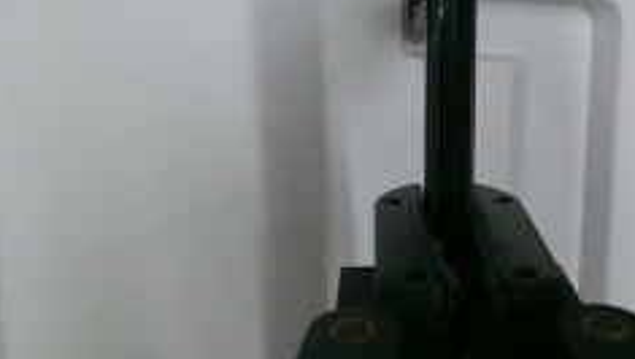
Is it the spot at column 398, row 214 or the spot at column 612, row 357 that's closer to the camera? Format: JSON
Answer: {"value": "spot at column 612, row 357"}
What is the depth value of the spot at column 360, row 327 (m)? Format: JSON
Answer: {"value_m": 0.072}
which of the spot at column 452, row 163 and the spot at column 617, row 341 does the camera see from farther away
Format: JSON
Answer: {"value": "spot at column 452, row 163"}
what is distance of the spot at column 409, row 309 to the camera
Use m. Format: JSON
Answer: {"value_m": 0.077}
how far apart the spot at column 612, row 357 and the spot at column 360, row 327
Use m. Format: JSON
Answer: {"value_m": 0.029}
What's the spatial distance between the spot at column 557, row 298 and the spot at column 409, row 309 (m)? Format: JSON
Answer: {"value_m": 0.020}
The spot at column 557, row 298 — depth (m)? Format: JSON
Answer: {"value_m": 0.073}
